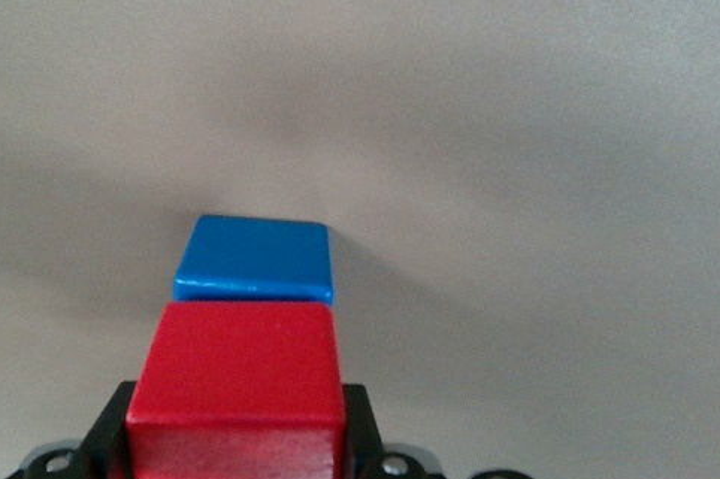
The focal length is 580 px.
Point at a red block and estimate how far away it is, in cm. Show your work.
Location: (236, 412)
Opposite edges: (127, 431), (344, 431)
Apparent span = 344 − 127 = 217 px
Real span ≈ 5.0 cm
Distance = focal length × real span / apparent span = 580 × 5.0 / 217 = 13.4 cm
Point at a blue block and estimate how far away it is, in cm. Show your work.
Location: (239, 258)
Opposite edges: (184, 257), (329, 260)
Apparent span = √((329 − 184)² + (260 − 257)²) = 145 px
Real span ≈ 4.8 cm
Distance = focal length × real span / apparent span = 580 × 4.8 / 145 = 19.2 cm
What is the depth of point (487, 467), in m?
0.27
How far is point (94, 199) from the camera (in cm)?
22.0
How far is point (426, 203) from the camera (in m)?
0.22
